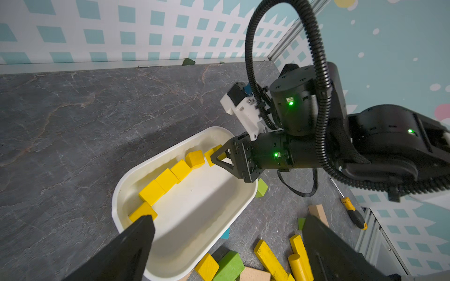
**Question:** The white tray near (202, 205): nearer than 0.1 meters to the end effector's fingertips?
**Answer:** Nope.

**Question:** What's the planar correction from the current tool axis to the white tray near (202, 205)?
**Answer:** 5.1 centimeters to the left, 17.7 centimeters down.

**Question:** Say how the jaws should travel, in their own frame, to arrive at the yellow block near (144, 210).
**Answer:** 13.1 centimeters to the left, 12.3 centimeters down, 11.1 centimeters forward.

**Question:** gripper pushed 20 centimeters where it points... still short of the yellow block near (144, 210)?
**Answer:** Nope.

